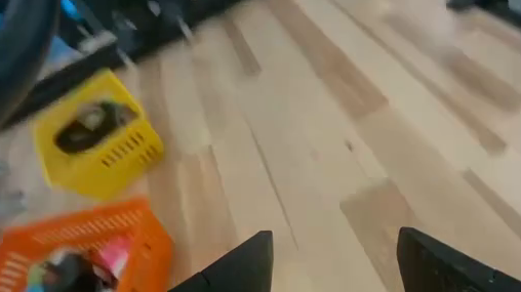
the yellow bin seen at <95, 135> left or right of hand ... left
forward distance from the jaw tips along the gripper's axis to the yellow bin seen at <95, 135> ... 11.0 in
